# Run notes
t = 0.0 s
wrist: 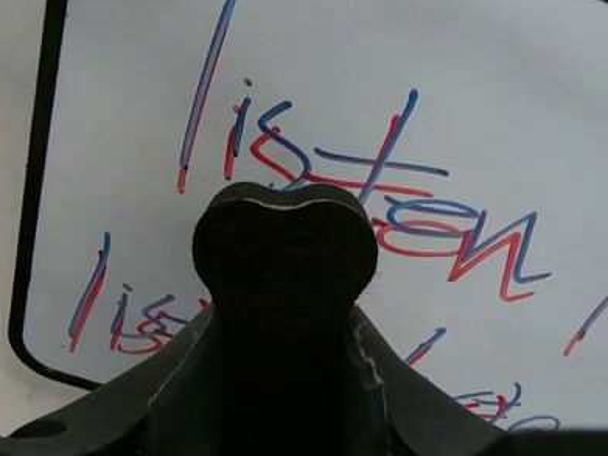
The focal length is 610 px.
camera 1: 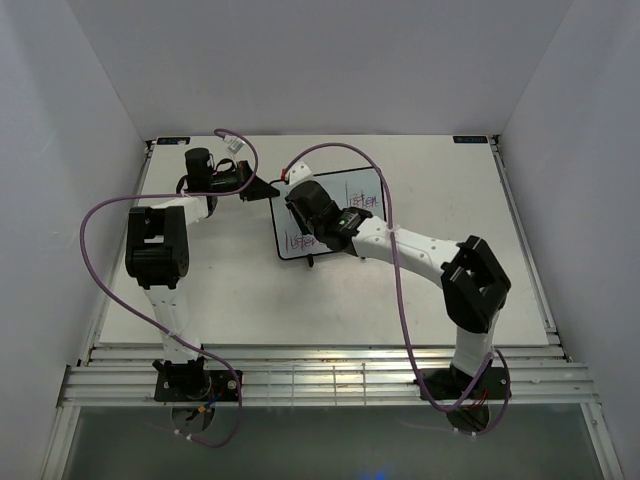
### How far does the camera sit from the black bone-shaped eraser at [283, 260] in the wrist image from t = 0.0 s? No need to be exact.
approx. 128 millimetres

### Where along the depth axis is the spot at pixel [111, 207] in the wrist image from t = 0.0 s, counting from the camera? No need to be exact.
approx. 219 millimetres

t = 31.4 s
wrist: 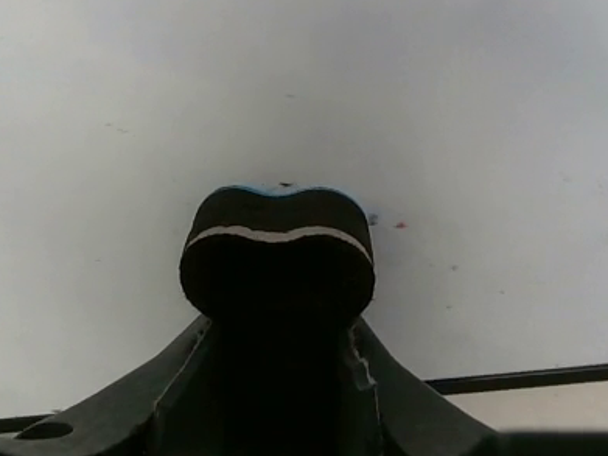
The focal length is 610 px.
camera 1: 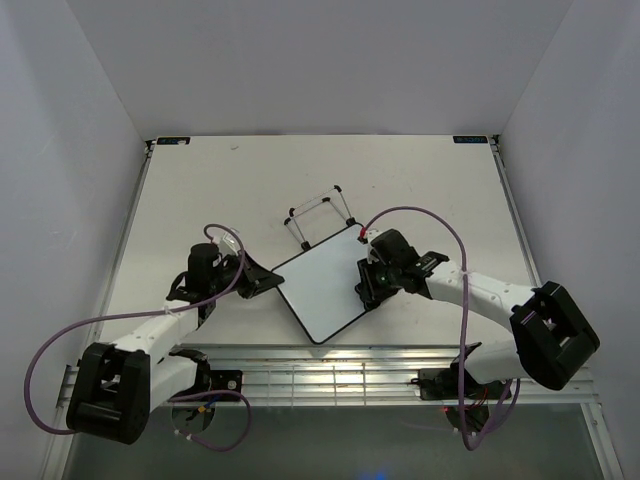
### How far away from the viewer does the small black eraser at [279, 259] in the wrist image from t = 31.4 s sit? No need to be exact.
approx. 124 millimetres

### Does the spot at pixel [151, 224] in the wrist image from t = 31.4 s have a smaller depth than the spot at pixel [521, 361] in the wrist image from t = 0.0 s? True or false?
true

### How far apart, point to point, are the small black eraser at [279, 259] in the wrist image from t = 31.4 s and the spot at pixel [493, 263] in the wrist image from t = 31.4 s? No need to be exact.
approx. 66 millimetres

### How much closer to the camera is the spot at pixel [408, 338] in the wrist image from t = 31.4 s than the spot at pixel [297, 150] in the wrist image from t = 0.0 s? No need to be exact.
30 millimetres

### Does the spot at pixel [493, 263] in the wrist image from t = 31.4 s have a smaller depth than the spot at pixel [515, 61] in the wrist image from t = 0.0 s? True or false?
true

